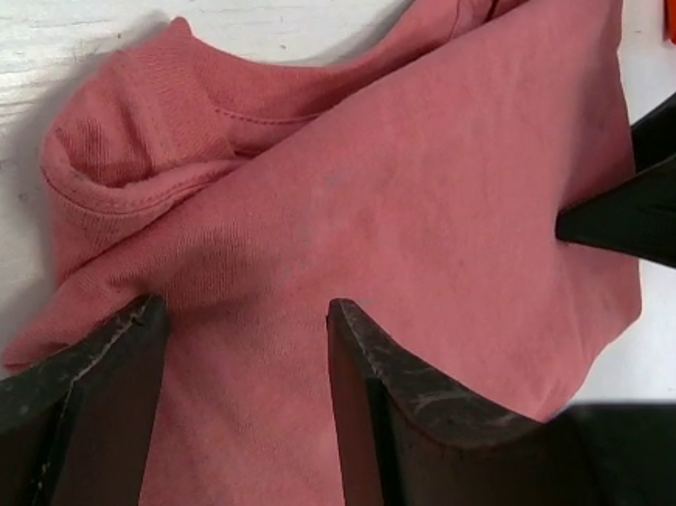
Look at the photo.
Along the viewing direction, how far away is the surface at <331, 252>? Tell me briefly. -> 189 mm or so.
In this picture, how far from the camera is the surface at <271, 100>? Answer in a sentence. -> I'd estimate 173 mm.
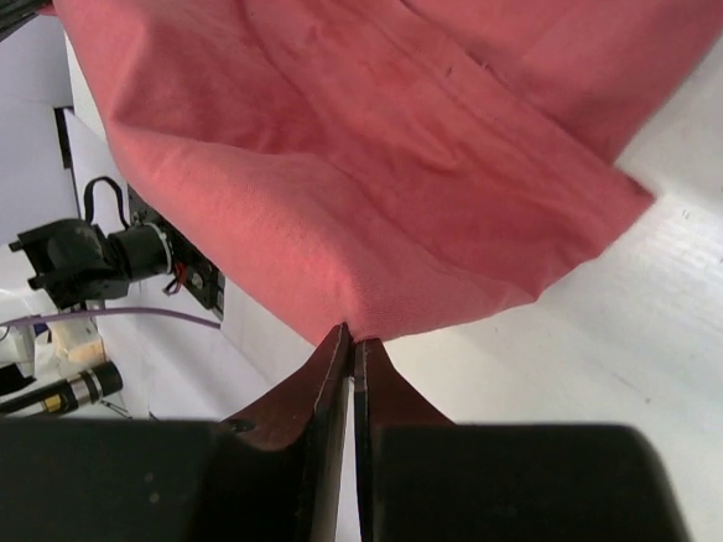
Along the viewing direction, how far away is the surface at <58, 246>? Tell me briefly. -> 497 mm or so.
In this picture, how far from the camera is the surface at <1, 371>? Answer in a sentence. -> I'd estimate 1393 mm.
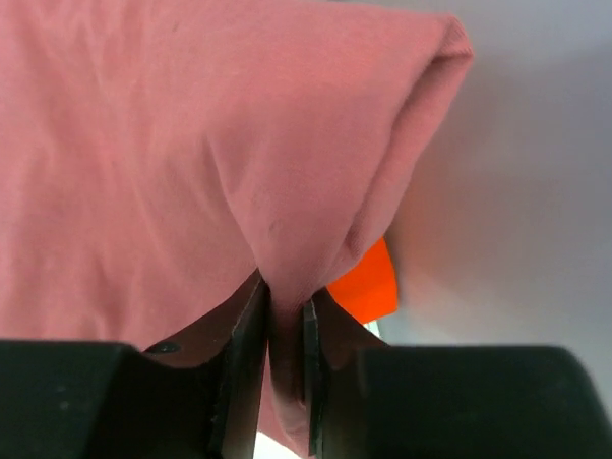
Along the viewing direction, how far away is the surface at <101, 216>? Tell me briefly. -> 206 mm or so.
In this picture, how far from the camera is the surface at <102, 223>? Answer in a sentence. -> I'd estimate 206 mm.
